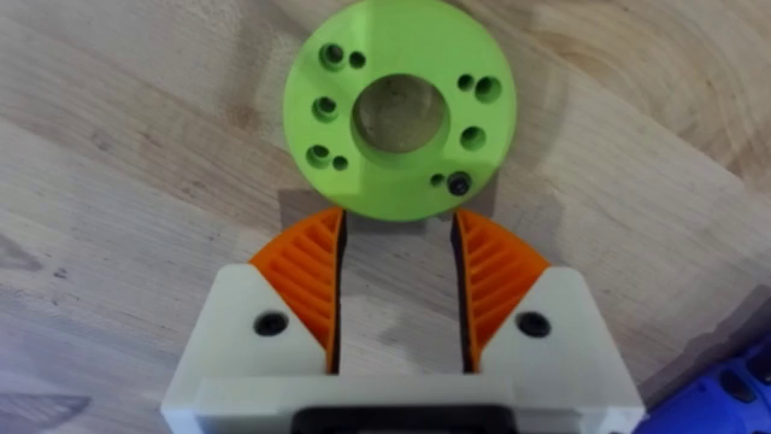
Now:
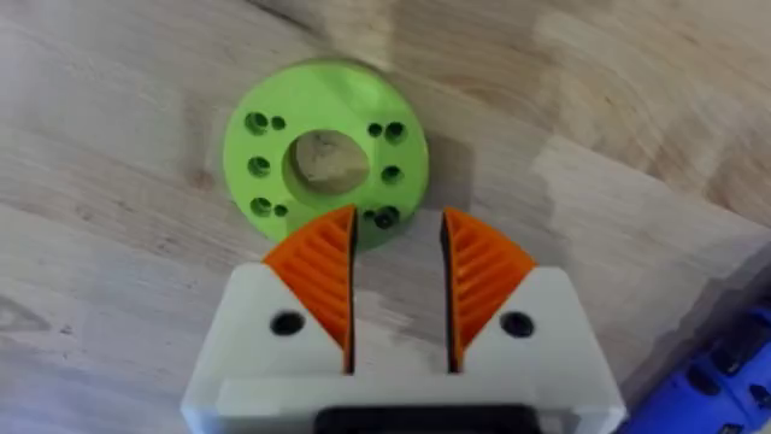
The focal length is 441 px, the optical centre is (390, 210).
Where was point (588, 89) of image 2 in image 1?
[691, 69]
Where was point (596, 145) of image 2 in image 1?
[684, 131]
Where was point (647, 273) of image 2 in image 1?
[699, 272]
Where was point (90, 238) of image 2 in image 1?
[104, 171]
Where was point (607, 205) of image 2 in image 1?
[678, 198]
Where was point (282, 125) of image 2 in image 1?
[361, 64]
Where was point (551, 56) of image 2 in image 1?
[662, 25]
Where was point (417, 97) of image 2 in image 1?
[508, 52]
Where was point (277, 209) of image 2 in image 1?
[337, 160]
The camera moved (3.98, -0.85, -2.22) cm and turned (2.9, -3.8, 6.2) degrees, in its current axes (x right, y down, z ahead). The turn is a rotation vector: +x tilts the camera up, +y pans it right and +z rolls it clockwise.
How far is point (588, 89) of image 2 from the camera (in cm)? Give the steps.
Match in image 1: (691, 69)
Lens distortion: small
Corrected for the turn = (691, 69) rotated by (-2.9, 3.8, -6.2) degrees = (713, 53)
Parallax in x = 713 − 588 = 125 px
Pixels from centre = 713 − 390 = 323 px
Depth = (focal length × move right − pixels from centre × move ahead) / parallax = (441 × 3.98 − 323 × (-2.22)) / 125 = (1755.18 − (-717.06)) / 125 = 2472.24 / 125 = 19.8 cm
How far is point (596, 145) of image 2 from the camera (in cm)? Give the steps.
Match in image 1: (684, 131)
Lens distortion: small
Corrected for the turn = (684, 131) rotated by (-2.9, 3.8, -6.2) degrees = (715, 117)
Parallax in x = 715 − 596 = 119 px
Pixels from centre = 715 − 390 = 325 px
Depth = (focal length × move right − pixels from centre × move ahead) / parallax = (441 × 3.98 − 325 × (-2.22)) / 119 = (1755.18 − (-721.5)) / 119 = 2476.68 / 119 = 20.8 cm
